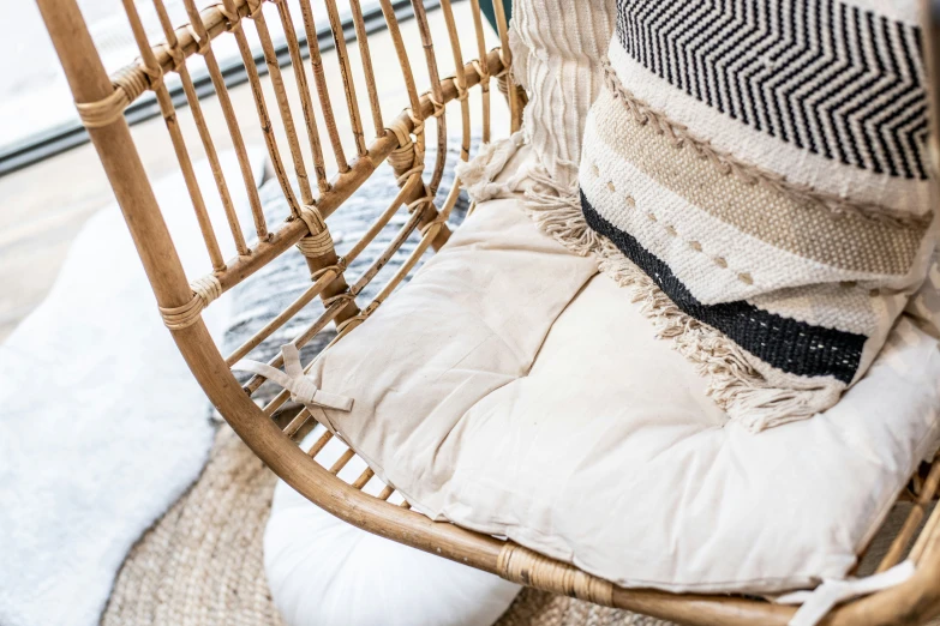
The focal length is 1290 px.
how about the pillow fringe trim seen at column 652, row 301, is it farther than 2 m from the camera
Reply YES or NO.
NO
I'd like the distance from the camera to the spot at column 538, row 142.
Depth: 156.4 cm.
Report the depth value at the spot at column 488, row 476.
129.4 cm, roughly.
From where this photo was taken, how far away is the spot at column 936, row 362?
123.4 cm.
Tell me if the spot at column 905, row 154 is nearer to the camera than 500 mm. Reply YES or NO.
NO
